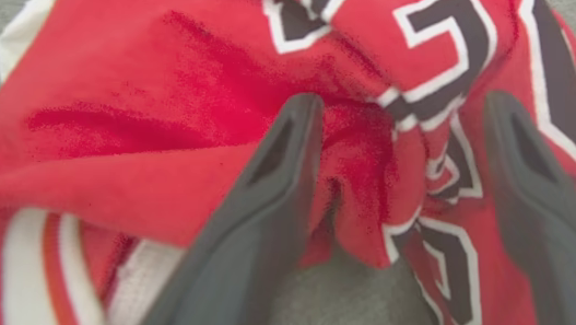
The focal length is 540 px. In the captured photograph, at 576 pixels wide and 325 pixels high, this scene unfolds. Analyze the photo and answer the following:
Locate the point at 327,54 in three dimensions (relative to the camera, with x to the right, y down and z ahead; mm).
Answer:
(7, -21, 107)

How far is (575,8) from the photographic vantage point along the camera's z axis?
0.246m

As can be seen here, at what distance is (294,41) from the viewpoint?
0.112m

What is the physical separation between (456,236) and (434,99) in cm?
4.3

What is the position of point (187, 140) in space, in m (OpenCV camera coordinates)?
(-0.021, -0.005, 0.126)

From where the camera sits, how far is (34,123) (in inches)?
5.07

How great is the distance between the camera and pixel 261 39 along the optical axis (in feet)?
0.376

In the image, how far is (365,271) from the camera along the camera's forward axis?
164 mm

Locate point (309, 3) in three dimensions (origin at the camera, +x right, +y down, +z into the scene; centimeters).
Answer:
(0.4, -3.1, 10.5)

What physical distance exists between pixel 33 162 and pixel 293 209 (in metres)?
0.067

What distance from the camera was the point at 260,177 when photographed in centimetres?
9.0

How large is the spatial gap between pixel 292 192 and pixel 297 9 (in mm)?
46

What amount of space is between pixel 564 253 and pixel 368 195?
5.5 cm

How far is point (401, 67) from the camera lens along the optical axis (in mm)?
99

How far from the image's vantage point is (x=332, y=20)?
4.05 inches

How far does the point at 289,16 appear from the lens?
0.115m
